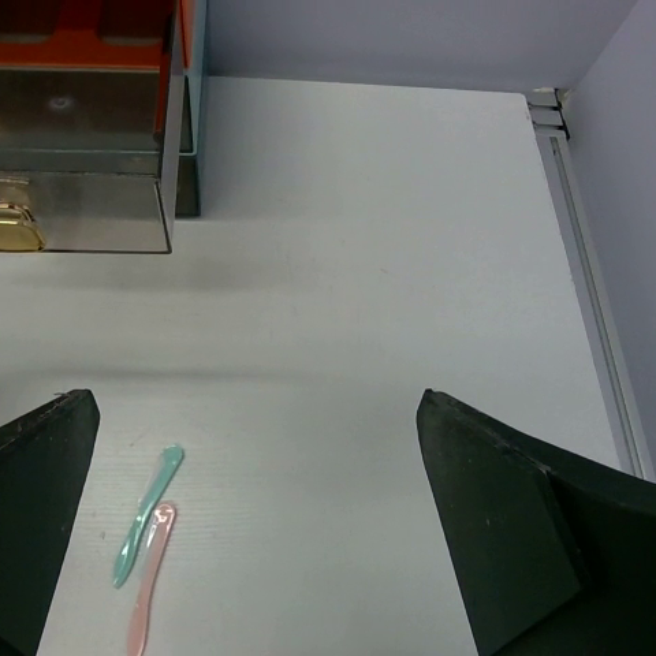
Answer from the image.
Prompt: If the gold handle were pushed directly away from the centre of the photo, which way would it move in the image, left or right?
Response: Left

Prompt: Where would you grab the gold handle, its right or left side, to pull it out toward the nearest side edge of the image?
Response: Left

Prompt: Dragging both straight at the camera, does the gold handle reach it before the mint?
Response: Yes

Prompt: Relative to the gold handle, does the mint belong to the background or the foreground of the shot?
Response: The background

